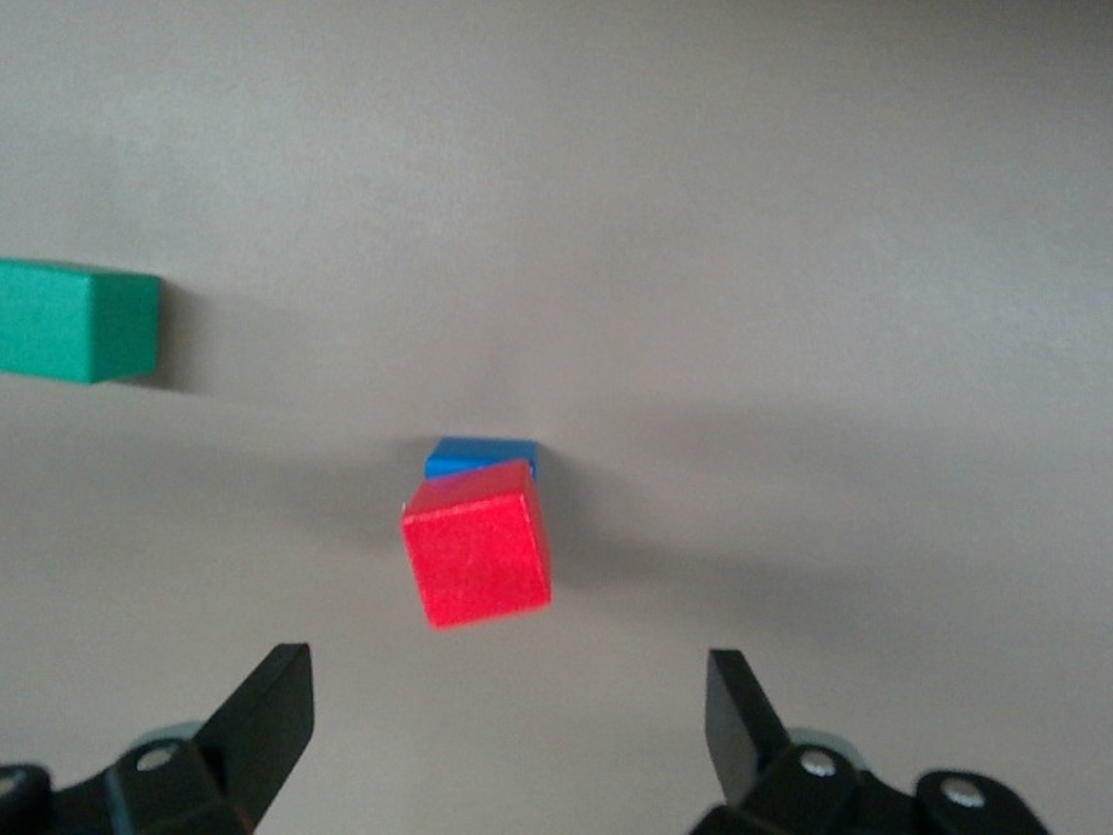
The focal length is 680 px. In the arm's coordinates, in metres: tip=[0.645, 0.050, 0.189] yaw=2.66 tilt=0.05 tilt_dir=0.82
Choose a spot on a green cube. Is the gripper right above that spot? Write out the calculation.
Green cube: pixel (75, 322)
Spot straight below the gripper: (533, 532)
Error right in the image ≈ -0.198 m
Error up in the image ≈ 0.084 m
Image right, in the arm's axes = (cos(yaw), sin(yaw)) = (cos(2.66), sin(2.66)) = (-0.886, 0.463)
Image up, in the arm's axes = (-sin(yaw), cos(yaw)) = (-0.463, -0.886)
Move = error right × image right + error up × image up = -0.198 × (-0.886, 0.463) + 0.084 × (-0.463, -0.886) = (0.137, -0.166) m
Target = tip + move = (0.645, 0.050) + (0.137, -0.166) = (0.782, -0.116) m
Distance to move = √(0.137² + (-0.166)²) = 0.215 m
Lined up (within 0.02 m)? 0.215 ≥ 0.02, so no
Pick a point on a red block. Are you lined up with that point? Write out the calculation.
Red block: pixel (473, 529)
Spot straight below the gripper: (533, 532)
Error right in the image ≈ -0.023 m
Error up in the image ≈ 0.001 m
Image right, in the arm's axes = (cos(yaw), sin(yaw)) = (cos(2.66), sin(2.66)) = (-0.886, 0.463)
Image up, in the arm's axes = (-sin(yaw), cos(yaw)) = (-0.463, -0.886)
Move = error right × image right + error up × image up = -0.023 × (-0.886, 0.463) + 0.001 × (-0.463, -0.886) = (0.020, -0.012) m
Target = tip + move = (0.645, 0.050) + (0.020, -0.012) = (0.665, 0.038) m
Distance to move = √(0.020² + (-0.012)²) = 0.023 m
Lined up (within 0.02 m)? 0.023 ≥ 0.02, so no
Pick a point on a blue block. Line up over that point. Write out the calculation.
Blue block: pixel (458, 453)
Spot straight below the gripper: (533, 532)
Error right in the image ≈ -0.037 m
Error up in the image ≈ 0.020 m
Image right, in the arm's axes = (cos(yaw), sin(yaw)) = (cos(2.66), sin(2.66)) = (-0.886, 0.463)
Image up, in the arm's axes = (-sin(yaw), cos(yaw)) = (-0.463, -0.886)
Move = error right × image right + error up × image up = -0.037 × (-0.886, 0.463) + 0.020 × (-0.463, -0.886) = (0.024, -0.035) m
Target = tip + move = (0.645, 0.050) + (0.024, -0.035) = (0.669, 0.015) m
Distance to move = √(0.024² + (-0.035)²) = 0.042 m
Already lined up (within 0.02 m)? 0.042 ≥ 0.02, so no
